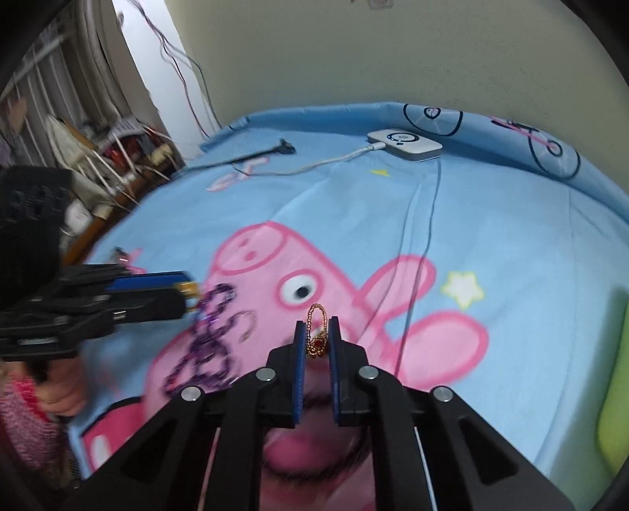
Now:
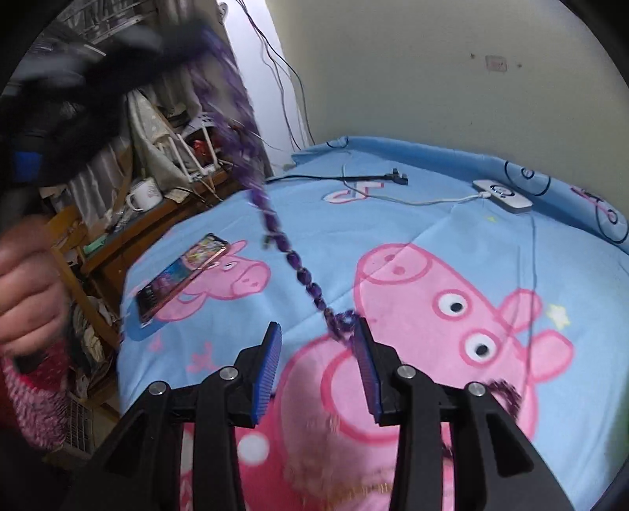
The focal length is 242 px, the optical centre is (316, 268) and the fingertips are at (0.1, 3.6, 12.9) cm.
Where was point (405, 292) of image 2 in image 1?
[250, 281]
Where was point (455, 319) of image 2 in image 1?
[297, 308]
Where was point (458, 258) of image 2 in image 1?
[324, 228]
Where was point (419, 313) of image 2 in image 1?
[257, 306]
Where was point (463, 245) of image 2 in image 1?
[335, 210]
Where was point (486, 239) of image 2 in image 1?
[367, 198]
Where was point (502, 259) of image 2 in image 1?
[383, 220]
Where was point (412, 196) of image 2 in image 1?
[294, 165]
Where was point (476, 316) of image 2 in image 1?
[326, 302]
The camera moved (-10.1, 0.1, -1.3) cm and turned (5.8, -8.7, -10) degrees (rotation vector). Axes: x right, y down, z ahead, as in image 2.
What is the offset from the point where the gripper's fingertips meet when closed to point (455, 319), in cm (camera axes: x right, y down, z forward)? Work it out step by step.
In image 1: (297, 308)
Lens distortion: too large to triangulate
Depth ~ 16.1 cm
Right of the camera ~ 10.7 cm
Down from the camera ~ 3.9 cm
From the fingertips = (right, down, depth) - fingertips = (10.7, 3.9, 16.1) - (0.1, 3.6, 12.9) = (10.6, 0.3, 3.2) cm
Between the fingers? no
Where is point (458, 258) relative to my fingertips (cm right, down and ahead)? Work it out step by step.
In image 1: (324, 228)
Lens distortion: too large to triangulate
Depth ~ 20.6 cm
Right of the camera ~ 13.8 cm
Down from the camera ~ -1.0 cm
From the fingertips = (right, down, depth) - fingertips = (13.8, -1.0, 20.6) - (0.1, 3.6, 12.9) = (13.7, -4.6, 7.7) cm
Between the fingers? no
